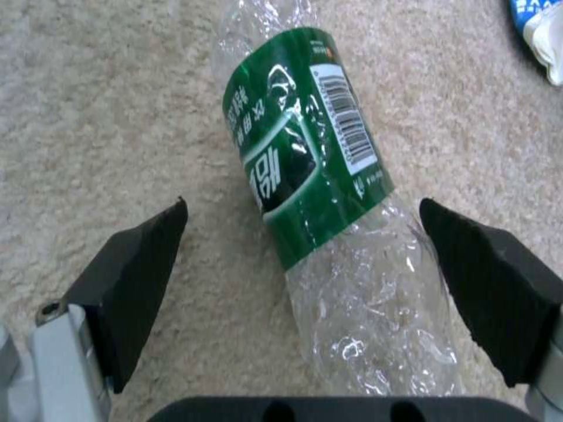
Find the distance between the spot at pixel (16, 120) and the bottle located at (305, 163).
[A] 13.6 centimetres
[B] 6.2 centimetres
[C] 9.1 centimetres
[A]
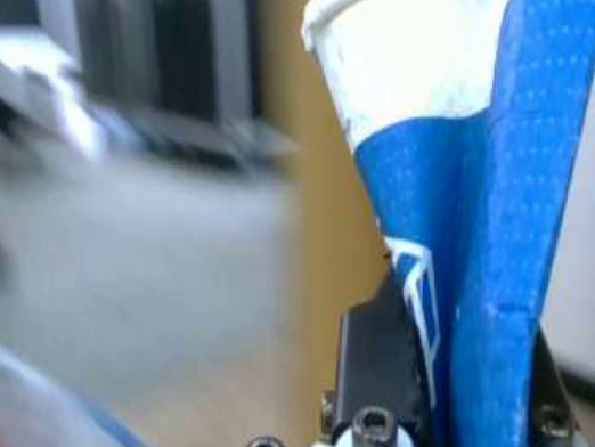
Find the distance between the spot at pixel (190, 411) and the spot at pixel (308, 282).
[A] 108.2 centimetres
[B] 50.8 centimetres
[B]
